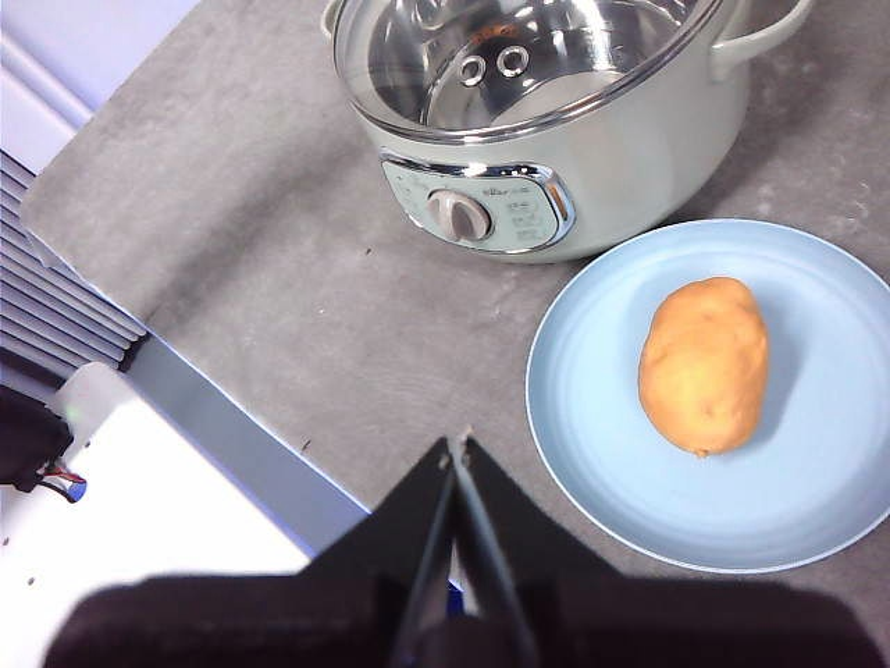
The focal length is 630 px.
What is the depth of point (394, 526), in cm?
9.1
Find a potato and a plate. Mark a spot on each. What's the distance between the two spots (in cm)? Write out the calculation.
Potato: pixel (705, 365), depth ≈ 30.3 cm
Plate: pixel (821, 487), depth ≈ 31.2 cm
Offset in the image plane ≈ 8.6 cm
Depth offset = 31.2 - 30.3 = 0.9 cm
Total distance = √(offset in the image plane² + depth offset²) = √(8.6² + 0.9²) = 8.6 cm
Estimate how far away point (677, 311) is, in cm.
32.4
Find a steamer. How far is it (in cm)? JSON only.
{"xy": [626, 139], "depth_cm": 32.4}
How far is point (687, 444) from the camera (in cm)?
31.3
